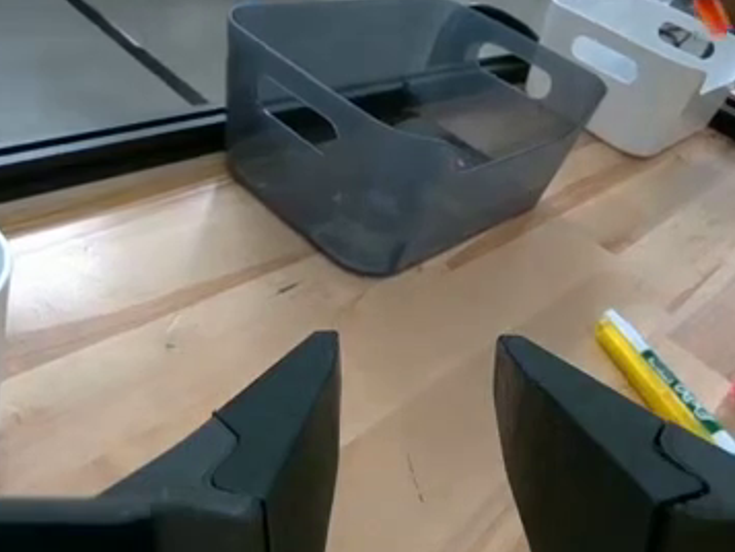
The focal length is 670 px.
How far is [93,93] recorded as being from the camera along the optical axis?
7.084ft

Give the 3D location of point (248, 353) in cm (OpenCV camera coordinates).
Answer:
(-4.8, 3.1, 27.0)

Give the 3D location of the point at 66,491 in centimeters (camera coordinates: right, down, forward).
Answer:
(-9.3, 6.7, 20.8)

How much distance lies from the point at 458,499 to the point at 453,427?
0.106 ft

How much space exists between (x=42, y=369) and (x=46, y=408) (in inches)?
0.69

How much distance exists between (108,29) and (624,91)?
8.319 ft

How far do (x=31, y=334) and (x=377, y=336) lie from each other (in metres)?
0.139

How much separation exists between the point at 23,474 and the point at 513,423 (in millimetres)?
175

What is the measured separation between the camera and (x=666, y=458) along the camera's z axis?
6.7 cm

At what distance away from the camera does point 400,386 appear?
27.8 centimetres

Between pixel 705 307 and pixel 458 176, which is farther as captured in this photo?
pixel 705 307

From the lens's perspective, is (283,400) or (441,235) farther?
(441,235)

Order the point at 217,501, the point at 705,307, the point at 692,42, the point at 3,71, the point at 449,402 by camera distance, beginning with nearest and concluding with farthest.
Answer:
the point at 217,501 → the point at 449,402 → the point at 705,307 → the point at 692,42 → the point at 3,71

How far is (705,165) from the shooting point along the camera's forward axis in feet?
1.854

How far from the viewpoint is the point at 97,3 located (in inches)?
107.04

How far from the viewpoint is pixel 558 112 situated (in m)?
0.417

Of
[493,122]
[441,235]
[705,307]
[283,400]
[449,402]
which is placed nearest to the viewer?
[283,400]

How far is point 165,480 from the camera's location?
0.061 metres

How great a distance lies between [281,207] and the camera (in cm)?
34.5

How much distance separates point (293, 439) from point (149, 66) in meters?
2.587

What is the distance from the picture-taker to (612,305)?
1.193 feet

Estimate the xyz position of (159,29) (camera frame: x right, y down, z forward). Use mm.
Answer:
(-847, -1002, 2673)

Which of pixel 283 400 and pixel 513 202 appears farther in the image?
pixel 513 202
